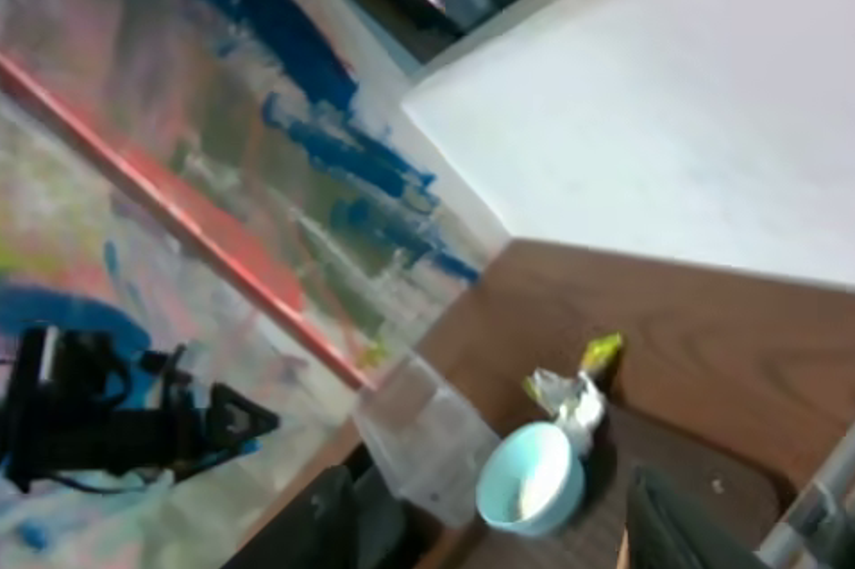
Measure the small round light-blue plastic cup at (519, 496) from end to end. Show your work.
Actual size ≈ 12.1 cm
Endpoints: (490, 526), (569, 446)
Size in pixels = √((569 − 490)² + (526 − 446)²) = 112 px
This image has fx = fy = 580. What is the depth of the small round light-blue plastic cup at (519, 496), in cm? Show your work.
Depth = focal length × actual size ÷ size in pixels = 580 × 12.1 ÷ 112 = 62.7 cm
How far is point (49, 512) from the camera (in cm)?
98.0
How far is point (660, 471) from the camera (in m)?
0.557
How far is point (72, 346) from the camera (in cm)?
49.2
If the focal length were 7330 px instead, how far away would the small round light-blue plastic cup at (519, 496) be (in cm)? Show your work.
Depth = focal length × actual size ÷ size in pixels = 7330 × 12.1 ÷ 112 = 791.9 cm
